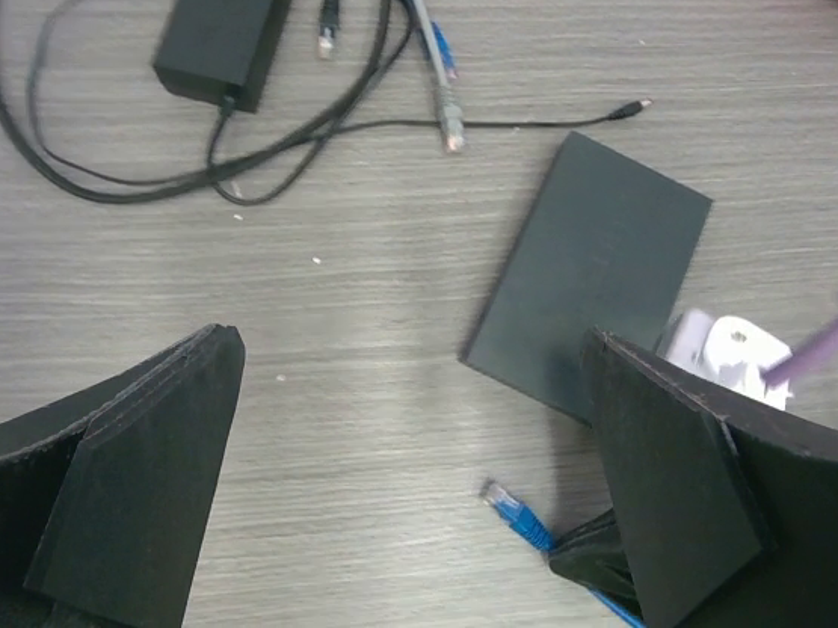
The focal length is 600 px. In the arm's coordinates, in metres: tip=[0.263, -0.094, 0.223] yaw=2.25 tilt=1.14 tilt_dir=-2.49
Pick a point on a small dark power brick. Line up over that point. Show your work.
Small dark power brick: at (222, 30)
Spot straight below the gripper: (385, 389)
Error right in the picture ≈ -0.101 m
Error up in the picture ≈ 0.204 m
Picture right, in the arm's axes = (cos(yaw), sin(yaw)) = (cos(2.25), sin(2.25)) = (-0.628, 0.778)
Picture up, in the arm's axes = (-sin(yaw), cos(yaw)) = (-0.778, -0.628)
Move = error right * picture right + error up * picture up = -0.101 * (-0.628, 0.778) + 0.204 * (-0.778, -0.628) = (-0.095, -0.207) m
Goal = tip + move = (0.263, -0.094) + (-0.095, -0.207) = (0.168, -0.301) m
Length of the move = sqrt((-0.095)^2 + (-0.207)^2) = 0.228 m
Already lined up (within 0.02 m)? 0.228 >= 0.02, so no
